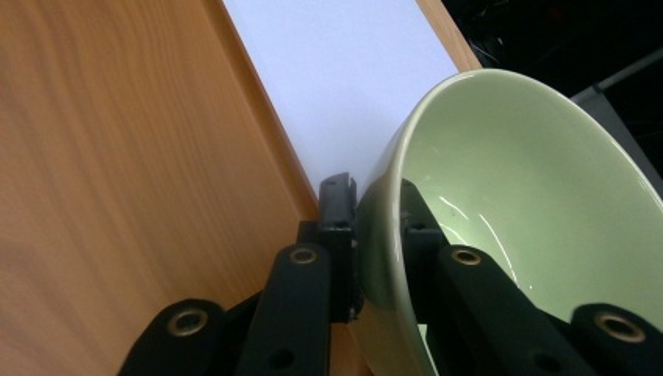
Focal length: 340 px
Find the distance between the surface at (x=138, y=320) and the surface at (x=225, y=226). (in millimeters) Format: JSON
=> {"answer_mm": 53}
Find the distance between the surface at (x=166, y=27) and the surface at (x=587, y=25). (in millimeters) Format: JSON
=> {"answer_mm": 1428}
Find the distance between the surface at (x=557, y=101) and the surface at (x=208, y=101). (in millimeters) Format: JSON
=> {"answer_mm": 172}
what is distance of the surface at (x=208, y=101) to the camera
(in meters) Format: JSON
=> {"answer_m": 0.188}
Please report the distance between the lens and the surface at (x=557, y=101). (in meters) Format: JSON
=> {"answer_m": 0.147}
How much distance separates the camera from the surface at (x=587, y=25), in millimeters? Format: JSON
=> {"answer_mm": 1144}
